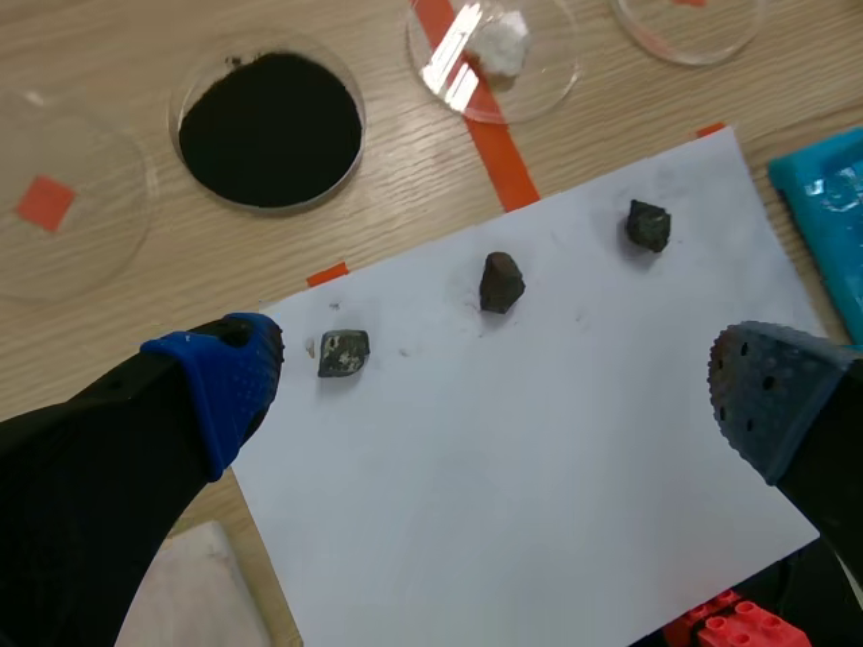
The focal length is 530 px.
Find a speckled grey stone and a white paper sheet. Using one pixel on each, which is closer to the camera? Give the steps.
Speckled grey stone: pixel (343, 352), depth ≈ 22.0 cm
White paper sheet: pixel (540, 473), depth ≈ 24.9 cm
Depths: 22.0 < 24.9
Closer to the camera: speckled grey stone
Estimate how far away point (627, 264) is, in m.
0.267
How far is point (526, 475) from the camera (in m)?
0.248
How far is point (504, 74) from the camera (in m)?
0.264
